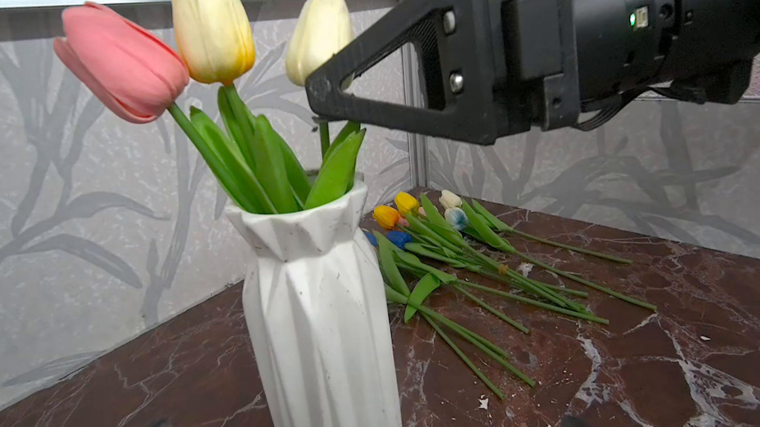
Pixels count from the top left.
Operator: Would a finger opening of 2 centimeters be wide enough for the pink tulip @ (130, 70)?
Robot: no
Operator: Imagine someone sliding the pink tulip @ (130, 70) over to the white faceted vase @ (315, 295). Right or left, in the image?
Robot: right
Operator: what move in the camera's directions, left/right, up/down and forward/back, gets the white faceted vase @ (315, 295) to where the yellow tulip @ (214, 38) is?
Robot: left 3.9 centimeters / up 10.5 centimeters / back 2.2 centimeters
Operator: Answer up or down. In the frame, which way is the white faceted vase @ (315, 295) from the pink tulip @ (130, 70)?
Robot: down
